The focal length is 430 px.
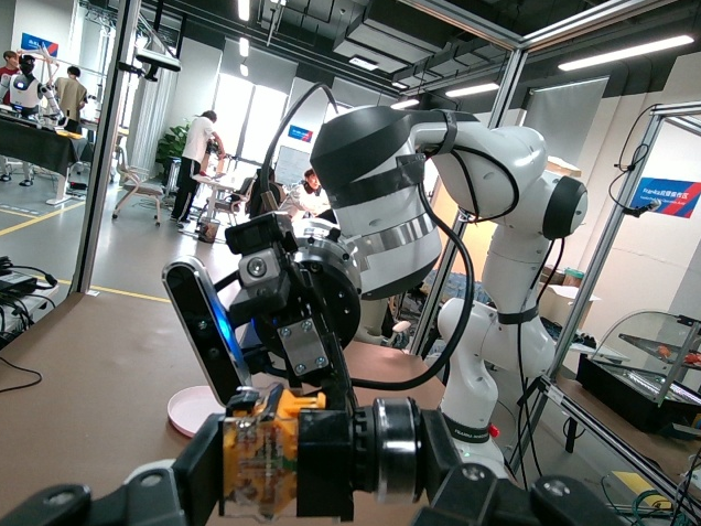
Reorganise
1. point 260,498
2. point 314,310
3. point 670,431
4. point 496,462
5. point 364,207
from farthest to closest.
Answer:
point 670,431 → point 496,462 → point 364,207 → point 314,310 → point 260,498

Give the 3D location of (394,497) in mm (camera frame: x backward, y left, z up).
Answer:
(-139, -14, -77)

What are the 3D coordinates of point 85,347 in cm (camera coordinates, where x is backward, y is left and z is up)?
(-103.7, 64.8, -20.8)

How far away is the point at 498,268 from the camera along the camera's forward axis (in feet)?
2.67

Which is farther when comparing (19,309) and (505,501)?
(19,309)

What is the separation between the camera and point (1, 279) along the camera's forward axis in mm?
1124

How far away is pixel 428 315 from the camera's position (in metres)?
1.65

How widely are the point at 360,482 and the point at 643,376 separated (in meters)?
2.04

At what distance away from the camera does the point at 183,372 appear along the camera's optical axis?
1060 mm

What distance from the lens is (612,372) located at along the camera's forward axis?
5.986ft

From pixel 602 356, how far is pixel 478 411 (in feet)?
4.35

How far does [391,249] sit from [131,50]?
1114mm

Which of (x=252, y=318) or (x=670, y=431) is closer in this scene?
(x=252, y=318)

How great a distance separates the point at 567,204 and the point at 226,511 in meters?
0.64

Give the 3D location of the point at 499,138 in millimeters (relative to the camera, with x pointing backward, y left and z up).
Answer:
(-596, -209, 174)

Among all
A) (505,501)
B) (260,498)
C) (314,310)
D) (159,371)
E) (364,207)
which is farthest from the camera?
(159,371)

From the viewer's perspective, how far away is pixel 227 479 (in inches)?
5.27

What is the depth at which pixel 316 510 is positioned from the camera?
0.444ft

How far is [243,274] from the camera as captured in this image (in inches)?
12.49

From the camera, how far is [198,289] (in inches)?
10.52

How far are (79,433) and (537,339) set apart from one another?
88.2cm

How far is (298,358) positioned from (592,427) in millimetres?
1610

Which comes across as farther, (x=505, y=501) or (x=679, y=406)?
(x=679, y=406)
